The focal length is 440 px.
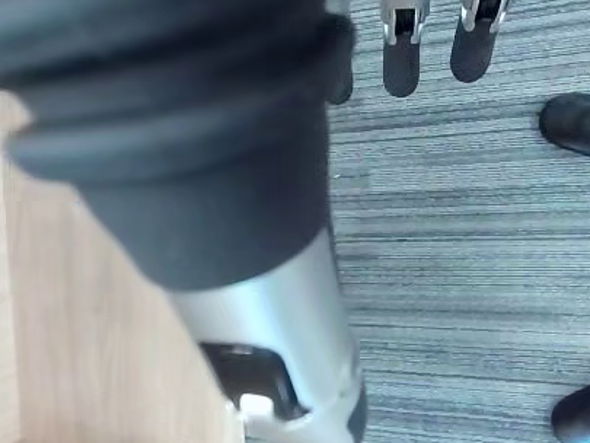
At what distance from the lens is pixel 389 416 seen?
61.0 cm

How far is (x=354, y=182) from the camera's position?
599 millimetres

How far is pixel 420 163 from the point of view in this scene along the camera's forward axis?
1.839 ft

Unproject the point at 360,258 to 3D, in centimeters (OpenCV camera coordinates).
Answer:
(9.1, 5.1, 60.6)

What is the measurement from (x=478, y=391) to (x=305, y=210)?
600 mm

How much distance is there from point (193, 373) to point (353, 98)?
0.432 m

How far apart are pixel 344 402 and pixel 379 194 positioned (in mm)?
523

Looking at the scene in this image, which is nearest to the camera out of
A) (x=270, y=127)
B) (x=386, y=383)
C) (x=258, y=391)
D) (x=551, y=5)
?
(x=270, y=127)

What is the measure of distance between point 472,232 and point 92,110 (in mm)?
557

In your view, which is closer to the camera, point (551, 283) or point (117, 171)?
point (117, 171)

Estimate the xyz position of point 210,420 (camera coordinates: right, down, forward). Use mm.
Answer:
(-110, 265, 626)

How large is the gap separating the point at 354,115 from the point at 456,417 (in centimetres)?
42.4

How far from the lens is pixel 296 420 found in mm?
74

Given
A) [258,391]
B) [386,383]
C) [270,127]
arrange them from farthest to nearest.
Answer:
[386,383]
[258,391]
[270,127]

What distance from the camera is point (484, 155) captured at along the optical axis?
52.9cm

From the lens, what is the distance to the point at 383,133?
0.576 meters

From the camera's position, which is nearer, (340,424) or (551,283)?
(340,424)

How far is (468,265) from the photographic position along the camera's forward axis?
21.65 inches

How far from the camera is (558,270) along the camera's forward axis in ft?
1.669

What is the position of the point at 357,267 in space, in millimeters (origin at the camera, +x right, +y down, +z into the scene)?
(87, 63, 608)

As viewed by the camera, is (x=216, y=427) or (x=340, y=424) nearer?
(x=340, y=424)

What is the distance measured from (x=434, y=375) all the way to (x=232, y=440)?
30.0cm

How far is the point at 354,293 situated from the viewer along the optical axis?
2.014 ft
